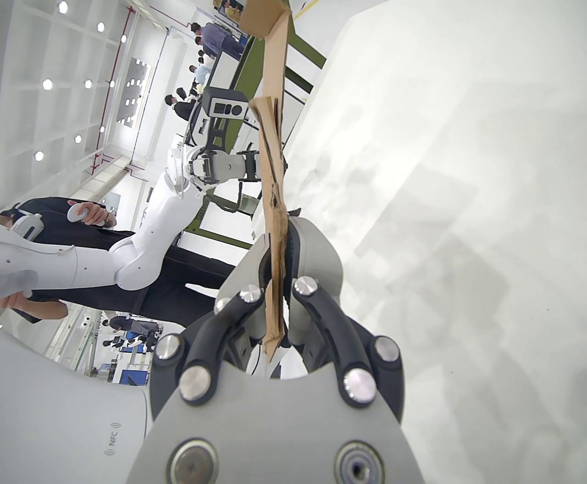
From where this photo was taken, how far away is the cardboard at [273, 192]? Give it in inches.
4.3 inches
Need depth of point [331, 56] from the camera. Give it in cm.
52.4 centimetres
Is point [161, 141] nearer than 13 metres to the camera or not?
yep
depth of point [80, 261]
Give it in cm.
42.1 centimetres
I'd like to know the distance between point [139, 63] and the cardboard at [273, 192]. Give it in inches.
282.4 inches
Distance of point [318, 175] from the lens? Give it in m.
0.445 metres
